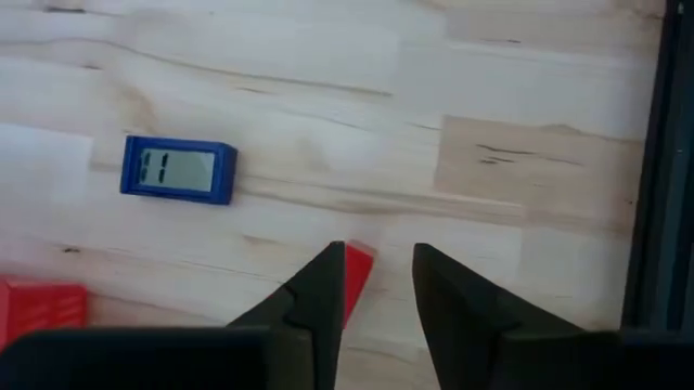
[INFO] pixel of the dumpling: No dumpling in view
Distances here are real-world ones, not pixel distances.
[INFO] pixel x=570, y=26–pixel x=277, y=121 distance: 176 millimetres
